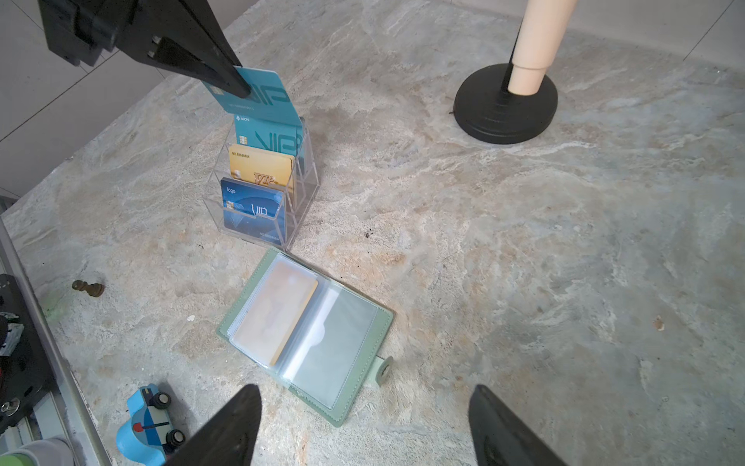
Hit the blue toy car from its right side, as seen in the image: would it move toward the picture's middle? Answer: No.
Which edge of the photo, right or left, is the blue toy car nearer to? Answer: Left.
